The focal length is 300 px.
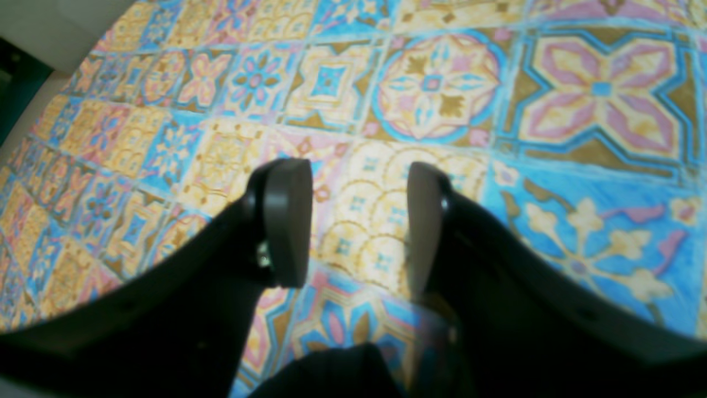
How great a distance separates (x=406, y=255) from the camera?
0.169 meters

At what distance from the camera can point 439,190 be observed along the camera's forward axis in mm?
85

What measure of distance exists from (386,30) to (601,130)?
16.0 cm

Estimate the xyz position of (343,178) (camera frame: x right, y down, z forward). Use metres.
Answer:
(-0.007, -0.014, 0.205)

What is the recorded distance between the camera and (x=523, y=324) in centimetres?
6.1

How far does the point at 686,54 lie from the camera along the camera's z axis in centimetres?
14.1

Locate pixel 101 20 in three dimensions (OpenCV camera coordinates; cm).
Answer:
(-46.1, -32.8, 54.6)

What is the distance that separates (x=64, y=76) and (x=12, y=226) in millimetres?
313

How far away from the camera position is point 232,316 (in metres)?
0.078

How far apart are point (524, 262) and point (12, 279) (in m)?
0.607

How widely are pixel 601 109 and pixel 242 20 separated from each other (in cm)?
34.4

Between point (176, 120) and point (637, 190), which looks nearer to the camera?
point (637, 190)

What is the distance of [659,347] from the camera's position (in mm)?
44

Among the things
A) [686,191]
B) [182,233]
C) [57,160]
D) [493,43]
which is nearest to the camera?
[686,191]

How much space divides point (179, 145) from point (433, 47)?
0.861 feet

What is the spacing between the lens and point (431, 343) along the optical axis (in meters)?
0.150

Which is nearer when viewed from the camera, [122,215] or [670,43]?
[670,43]

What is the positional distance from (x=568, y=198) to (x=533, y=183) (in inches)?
0.64

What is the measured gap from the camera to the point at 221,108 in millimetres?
299

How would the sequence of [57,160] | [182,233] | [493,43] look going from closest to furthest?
[493,43] < [182,233] < [57,160]

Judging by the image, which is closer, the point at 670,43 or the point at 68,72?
the point at 670,43

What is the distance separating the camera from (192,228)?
0.859 ft

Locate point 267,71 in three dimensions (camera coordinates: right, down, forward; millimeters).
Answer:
(-81, -121, 284)
